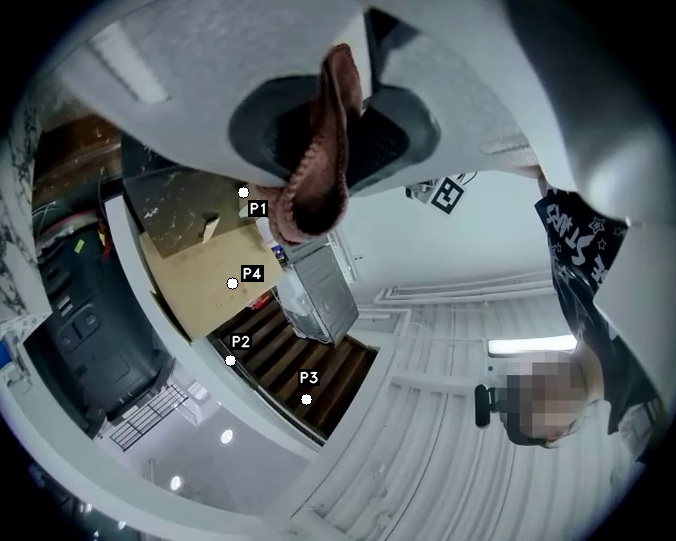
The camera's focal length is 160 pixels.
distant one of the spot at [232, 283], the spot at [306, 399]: the spot at [306, 399]
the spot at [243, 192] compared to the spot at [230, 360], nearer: the spot at [243, 192]
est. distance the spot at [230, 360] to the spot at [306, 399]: 1.20 meters
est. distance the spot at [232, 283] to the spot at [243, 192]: 0.46 meters
